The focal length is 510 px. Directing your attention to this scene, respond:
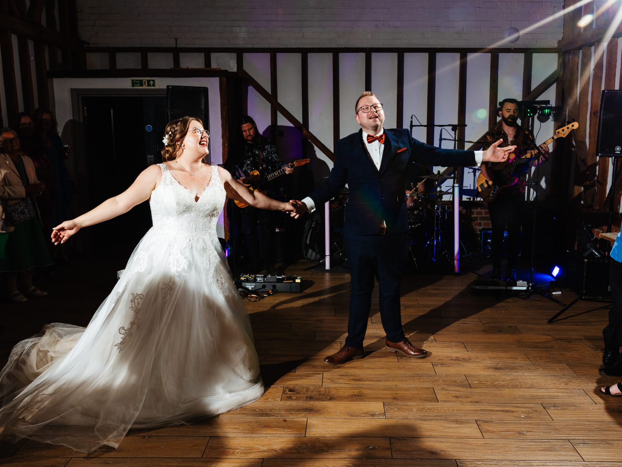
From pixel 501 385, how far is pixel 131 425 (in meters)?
2.11

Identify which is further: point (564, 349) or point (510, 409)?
point (564, 349)

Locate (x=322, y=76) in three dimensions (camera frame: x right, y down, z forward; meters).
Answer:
(0.17, -2.29, 7.52)

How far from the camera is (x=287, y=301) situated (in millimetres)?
4955

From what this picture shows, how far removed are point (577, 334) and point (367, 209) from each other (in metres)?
2.10

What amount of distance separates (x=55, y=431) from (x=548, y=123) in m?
7.26

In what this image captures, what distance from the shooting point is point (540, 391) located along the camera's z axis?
3.02 metres

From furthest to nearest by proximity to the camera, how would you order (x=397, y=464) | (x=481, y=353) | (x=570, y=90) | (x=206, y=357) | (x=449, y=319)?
(x=570, y=90), (x=449, y=319), (x=481, y=353), (x=206, y=357), (x=397, y=464)

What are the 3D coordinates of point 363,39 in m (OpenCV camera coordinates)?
(0.76, -2.82, 7.47)

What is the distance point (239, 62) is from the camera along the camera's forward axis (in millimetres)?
7520

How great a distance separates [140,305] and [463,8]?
6586 millimetres

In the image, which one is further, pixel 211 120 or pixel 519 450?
pixel 211 120

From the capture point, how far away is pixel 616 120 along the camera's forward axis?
4787 mm

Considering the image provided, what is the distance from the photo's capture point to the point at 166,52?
7586mm

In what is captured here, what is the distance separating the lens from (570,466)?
7.47 feet

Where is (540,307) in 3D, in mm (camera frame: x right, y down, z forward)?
(2113, 676, 4690)

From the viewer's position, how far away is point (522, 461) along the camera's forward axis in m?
2.33

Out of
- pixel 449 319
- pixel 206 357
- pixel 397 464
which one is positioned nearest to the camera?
pixel 397 464

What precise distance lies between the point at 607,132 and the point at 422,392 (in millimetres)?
3381

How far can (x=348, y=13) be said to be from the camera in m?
7.42

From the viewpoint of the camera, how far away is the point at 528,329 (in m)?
4.09

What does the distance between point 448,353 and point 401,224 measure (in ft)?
3.41
